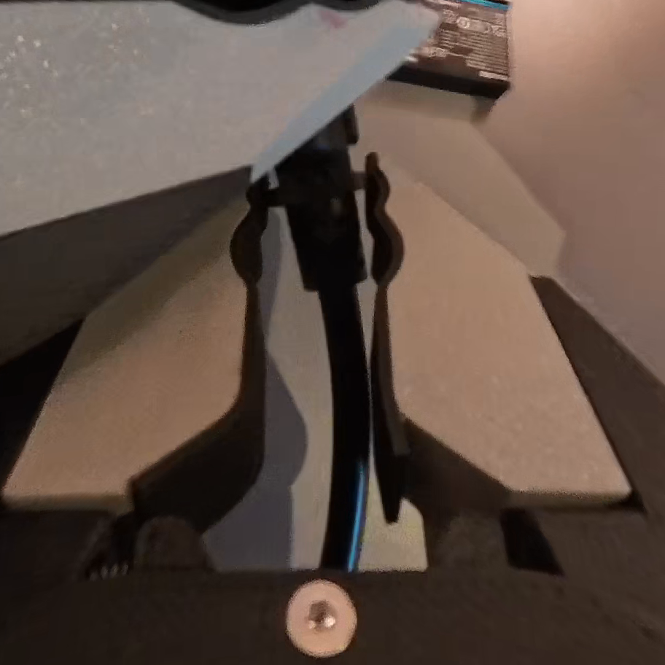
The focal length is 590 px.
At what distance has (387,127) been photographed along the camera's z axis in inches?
7.94

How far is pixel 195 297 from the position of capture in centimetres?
9.1

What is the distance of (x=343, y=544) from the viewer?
130mm

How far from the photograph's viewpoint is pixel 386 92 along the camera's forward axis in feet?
0.67

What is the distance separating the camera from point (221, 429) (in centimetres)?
7.3

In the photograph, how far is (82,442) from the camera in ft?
0.24
